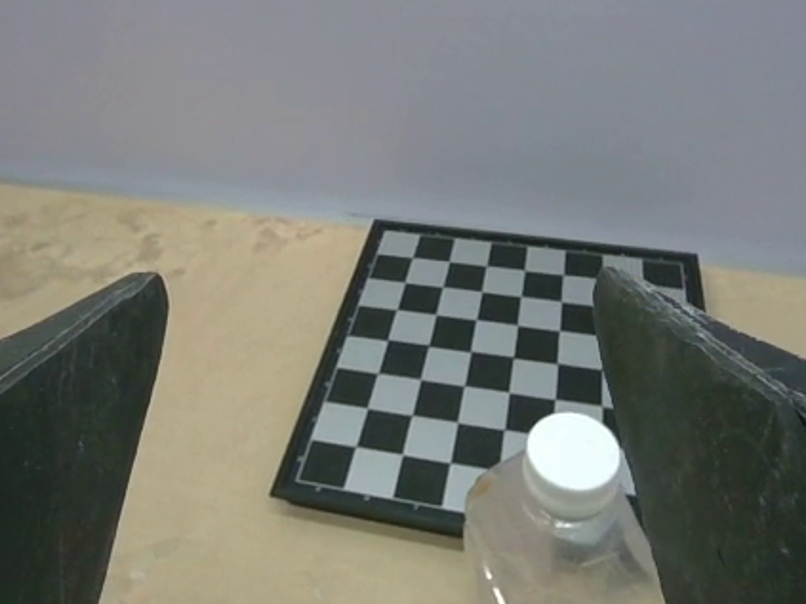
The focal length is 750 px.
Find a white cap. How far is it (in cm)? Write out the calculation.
Position in the image: (572, 456)
Edge pixels: (571, 414), (571, 519)
Span in the image = 519 - 414 = 105 px
True span ≈ 4.2 cm
Distance from the camera = focal length × true span / span in the image = 750 × 4.2 / 105 = 30.0 cm
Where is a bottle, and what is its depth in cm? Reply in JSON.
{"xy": [555, 545], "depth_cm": 31.6}
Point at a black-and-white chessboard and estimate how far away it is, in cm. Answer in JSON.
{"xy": [463, 338], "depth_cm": 63.8}
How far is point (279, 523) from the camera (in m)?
0.535
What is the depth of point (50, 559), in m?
0.101
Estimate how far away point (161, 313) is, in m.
0.151
